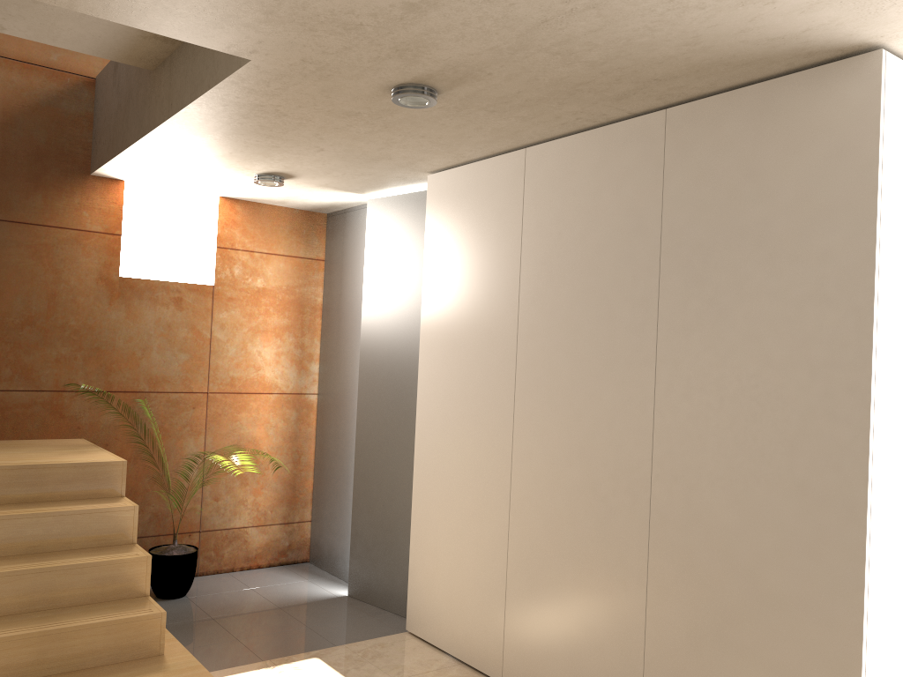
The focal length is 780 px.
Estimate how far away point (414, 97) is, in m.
2.96
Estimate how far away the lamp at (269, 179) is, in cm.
458.1
